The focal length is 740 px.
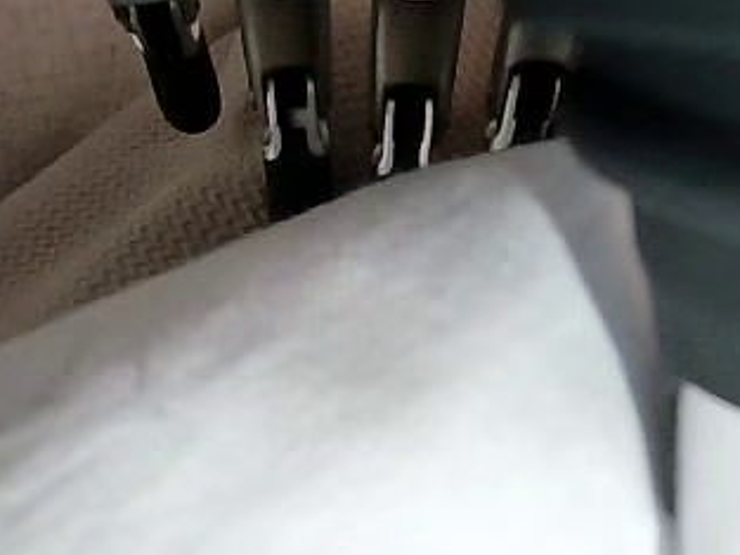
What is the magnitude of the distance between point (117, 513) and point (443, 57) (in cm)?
10.3

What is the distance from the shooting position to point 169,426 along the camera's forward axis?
0.119 m

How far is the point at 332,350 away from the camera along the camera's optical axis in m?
0.128

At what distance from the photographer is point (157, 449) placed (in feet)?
0.389

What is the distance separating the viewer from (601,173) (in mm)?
118

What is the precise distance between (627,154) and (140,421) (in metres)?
0.088

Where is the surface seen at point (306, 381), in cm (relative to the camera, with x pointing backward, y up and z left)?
(-12.7, -1.8, 1.1)

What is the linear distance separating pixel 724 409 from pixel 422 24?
0.082m

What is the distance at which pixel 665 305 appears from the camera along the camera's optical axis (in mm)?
109

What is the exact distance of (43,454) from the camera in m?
0.114

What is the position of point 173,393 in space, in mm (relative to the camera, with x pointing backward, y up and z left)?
(-121, -20, 33)

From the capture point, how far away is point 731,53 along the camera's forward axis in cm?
10.7

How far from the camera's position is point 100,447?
11.6 centimetres

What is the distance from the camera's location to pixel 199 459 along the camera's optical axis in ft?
0.413

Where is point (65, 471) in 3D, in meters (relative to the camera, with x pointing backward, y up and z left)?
(-0.113, -0.031, 0.049)
